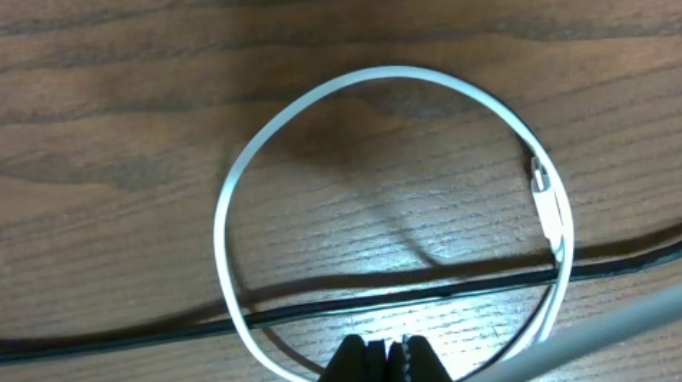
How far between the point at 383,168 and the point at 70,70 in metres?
0.092

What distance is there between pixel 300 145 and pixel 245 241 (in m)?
0.034

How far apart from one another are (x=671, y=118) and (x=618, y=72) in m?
0.022

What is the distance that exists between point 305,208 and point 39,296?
0.090m

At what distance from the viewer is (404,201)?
140mm

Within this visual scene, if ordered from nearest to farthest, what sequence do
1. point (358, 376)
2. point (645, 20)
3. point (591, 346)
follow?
point (358, 376)
point (645, 20)
point (591, 346)

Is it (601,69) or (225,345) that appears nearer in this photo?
(601,69)

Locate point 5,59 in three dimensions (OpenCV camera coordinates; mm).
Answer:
(-93, -37, 139)

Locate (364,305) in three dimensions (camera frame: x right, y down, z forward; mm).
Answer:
(8, 37, 148)

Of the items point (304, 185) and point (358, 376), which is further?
point (304, 185)

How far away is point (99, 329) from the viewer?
0.514 feet

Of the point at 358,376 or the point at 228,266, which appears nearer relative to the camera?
the point at 358,376

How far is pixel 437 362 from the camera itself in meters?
0.079

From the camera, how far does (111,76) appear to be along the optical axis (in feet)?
0.452

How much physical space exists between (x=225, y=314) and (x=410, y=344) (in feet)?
0.272

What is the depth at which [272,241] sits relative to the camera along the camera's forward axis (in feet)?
0.478

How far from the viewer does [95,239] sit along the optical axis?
149 mm

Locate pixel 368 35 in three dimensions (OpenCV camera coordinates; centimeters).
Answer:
(0.8, -4.3, 13.0)

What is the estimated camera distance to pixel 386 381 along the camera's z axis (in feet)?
0.264

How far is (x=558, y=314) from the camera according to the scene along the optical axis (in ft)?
0.475

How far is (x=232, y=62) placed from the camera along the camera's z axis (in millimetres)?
134

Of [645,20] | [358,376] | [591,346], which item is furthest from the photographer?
[591,346]

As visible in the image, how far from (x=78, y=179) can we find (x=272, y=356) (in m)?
0.081
